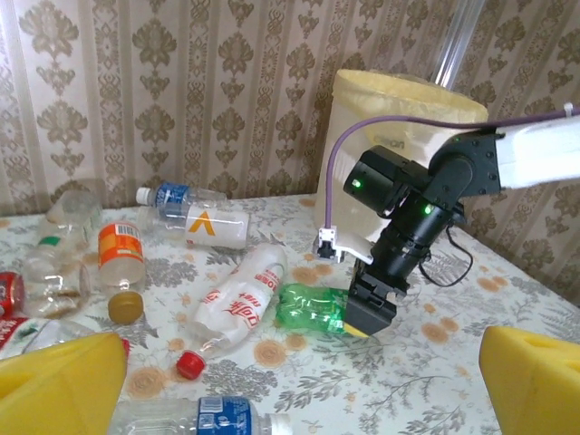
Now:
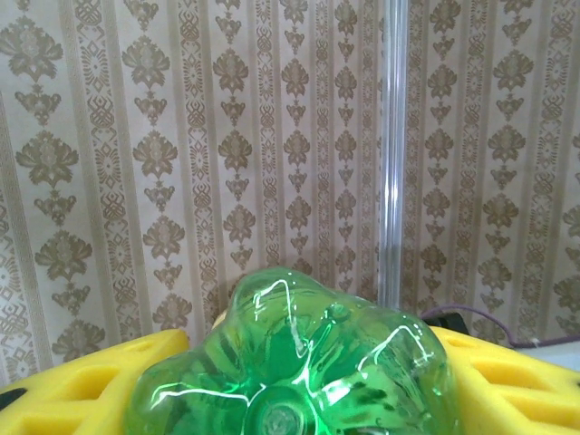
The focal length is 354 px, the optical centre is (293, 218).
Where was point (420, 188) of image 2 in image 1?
[498, 15]
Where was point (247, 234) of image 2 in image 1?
[319, 0]
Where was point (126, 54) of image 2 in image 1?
out of view
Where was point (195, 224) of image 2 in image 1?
out of view
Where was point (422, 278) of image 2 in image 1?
hidden
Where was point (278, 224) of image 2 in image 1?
[349, 3]
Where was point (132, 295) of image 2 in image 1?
[205, 17]
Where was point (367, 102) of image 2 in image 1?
out of view
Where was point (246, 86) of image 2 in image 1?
out of view
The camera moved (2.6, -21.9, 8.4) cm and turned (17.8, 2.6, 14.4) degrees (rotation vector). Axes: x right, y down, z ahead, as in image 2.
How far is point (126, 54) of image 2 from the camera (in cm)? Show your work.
In image 1: out of view, so can't triangulate
Depth by eye: about 50.2 cm
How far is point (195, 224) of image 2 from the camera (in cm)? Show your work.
In image 1: out of view, so can't triangulate
Depth by eye: about 60.7 cm
